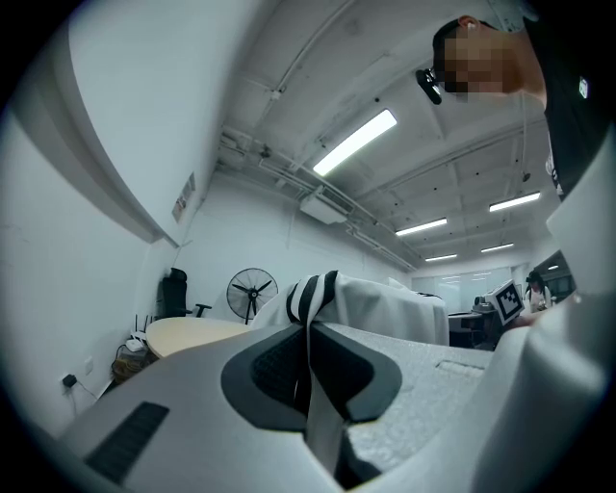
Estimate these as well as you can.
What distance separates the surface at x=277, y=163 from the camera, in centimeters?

242.6 centimeters.

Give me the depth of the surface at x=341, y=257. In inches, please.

150.1 inches.

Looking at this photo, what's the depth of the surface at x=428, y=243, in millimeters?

5323 millimeters.

